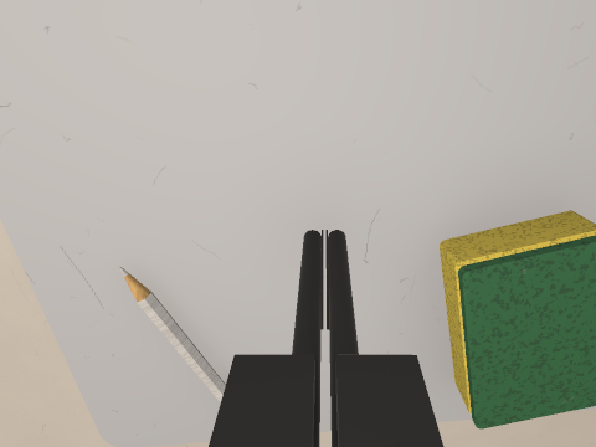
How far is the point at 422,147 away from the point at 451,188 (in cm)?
2.2

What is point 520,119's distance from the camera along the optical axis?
0.449ft

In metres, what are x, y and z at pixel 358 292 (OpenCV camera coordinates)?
(0.028, 0.032, 0.170)

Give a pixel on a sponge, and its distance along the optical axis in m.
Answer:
[530,316], 0.141 m

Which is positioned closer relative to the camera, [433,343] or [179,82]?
[179,82]

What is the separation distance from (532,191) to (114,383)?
21.6 centimetres

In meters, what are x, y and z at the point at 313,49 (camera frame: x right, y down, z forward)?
(0.006, -0.060, 0.128)

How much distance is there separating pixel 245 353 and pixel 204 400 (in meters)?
0.040

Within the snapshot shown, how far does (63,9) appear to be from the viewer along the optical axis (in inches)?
4.88

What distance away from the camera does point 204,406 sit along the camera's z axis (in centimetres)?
20.1

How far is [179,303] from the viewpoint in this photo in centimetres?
17.3

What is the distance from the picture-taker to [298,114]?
13.7cm

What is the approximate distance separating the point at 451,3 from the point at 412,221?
8.0 centimetres

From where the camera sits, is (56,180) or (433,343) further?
(433,343)

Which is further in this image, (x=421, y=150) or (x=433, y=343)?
(x=433, y=343)

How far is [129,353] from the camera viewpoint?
0.185 metres

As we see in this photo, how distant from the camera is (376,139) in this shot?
0.141 meters

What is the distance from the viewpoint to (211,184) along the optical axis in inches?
5.85

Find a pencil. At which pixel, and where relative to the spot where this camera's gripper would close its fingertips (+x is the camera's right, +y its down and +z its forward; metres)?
(175, 335), offset (-0.066, 0.042, 0.028)
